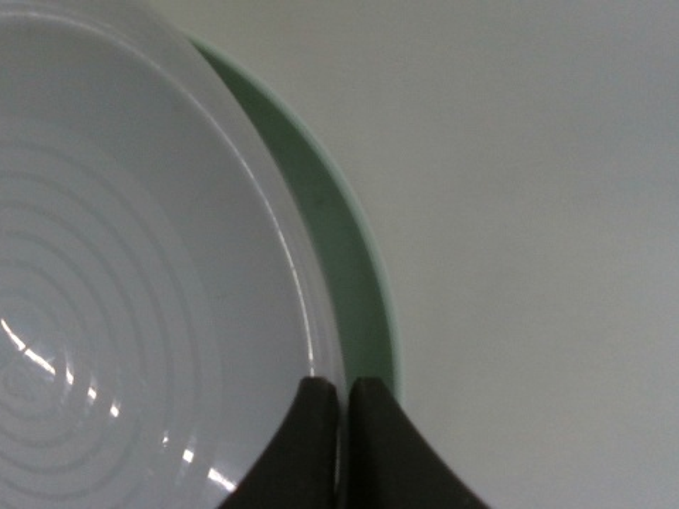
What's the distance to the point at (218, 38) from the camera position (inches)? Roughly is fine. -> 7 inches
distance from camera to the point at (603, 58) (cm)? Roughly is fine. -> 15 centimetres
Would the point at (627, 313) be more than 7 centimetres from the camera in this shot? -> yes
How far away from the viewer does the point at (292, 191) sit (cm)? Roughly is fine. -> 18 centimetres
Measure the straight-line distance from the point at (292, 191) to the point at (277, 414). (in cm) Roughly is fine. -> 7 centimetres
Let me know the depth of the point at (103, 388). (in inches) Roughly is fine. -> 5 inches
